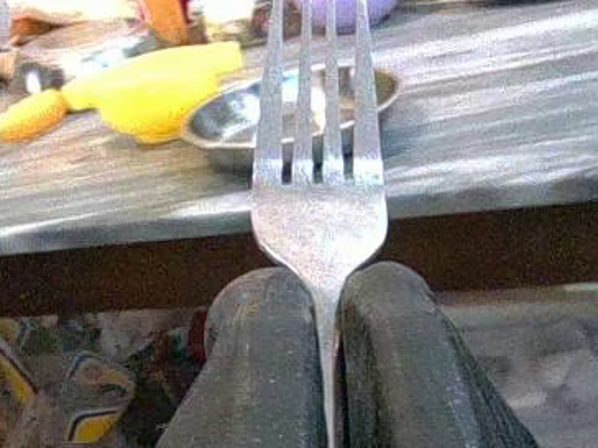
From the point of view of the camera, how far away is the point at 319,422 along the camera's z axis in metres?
0.065

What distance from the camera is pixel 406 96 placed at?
21.50 inches

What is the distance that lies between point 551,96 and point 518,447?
46.7 centimetres

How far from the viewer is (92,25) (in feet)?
2.598

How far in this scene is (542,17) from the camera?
26.46 inches

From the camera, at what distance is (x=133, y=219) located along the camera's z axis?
1.450ft

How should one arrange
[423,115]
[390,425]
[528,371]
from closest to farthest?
[390,425]
[423,115]
[528,371]

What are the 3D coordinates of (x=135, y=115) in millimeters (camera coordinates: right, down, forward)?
(-131, -87, 539)

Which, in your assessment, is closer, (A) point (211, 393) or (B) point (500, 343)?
(A) point (211, 393)

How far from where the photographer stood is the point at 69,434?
3.526ft

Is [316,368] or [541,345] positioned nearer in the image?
[316,368]

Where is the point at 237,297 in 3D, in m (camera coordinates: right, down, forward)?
(-0.008, 0.010, 0.088)

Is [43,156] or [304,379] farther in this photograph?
[43,156]

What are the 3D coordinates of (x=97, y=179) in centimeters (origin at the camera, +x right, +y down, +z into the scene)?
(-15.7, -3.4, 52.0)

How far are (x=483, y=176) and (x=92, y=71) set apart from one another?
0.472 m

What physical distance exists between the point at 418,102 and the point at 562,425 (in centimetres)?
49.3

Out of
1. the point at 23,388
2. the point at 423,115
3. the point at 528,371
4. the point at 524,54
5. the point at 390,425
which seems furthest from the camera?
the point at 23,388

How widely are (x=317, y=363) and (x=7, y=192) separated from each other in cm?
52.2

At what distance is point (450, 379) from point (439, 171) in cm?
35.9

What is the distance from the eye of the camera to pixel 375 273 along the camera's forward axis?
95 millimetres

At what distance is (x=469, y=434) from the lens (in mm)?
61

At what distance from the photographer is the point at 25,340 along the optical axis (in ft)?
3.524
